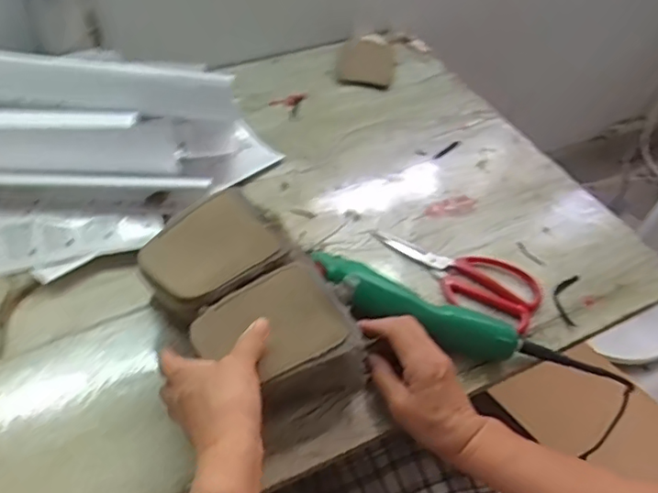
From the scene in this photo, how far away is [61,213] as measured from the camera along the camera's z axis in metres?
0.608

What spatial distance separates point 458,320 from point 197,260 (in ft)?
0.849

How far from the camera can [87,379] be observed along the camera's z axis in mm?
524

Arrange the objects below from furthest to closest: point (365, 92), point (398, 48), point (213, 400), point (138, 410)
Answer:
point (398, 48) > point (365, 92) > point (138, 410) > point (213, 400)

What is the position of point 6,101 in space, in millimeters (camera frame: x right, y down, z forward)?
(-377, -171, 649)

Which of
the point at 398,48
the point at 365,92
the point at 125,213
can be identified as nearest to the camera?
the point at 125,213

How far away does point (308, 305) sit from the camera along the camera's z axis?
49.2 centimetres

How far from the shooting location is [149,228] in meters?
0.620

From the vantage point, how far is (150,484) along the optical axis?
0.463 m

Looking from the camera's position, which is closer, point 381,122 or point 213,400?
point 213,400

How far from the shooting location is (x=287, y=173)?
761 millimetres

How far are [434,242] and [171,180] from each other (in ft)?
1.031

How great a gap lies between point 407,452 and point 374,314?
13.4 cm

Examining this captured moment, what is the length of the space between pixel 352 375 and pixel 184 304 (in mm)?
161

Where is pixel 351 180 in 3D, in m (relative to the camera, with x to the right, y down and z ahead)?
(0.028, -0.088, 0.760)

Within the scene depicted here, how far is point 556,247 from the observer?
706 millimetres

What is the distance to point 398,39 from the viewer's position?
101.2cm

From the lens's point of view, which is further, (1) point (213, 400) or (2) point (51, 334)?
(2) point (51, 334)

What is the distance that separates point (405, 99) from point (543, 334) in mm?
445

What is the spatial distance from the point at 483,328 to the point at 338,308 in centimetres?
16.1

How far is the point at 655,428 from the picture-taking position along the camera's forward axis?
3.932 feet

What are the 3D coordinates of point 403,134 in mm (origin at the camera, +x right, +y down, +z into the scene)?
(101, -154, 795)

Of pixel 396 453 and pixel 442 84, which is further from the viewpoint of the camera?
pixel 442 84
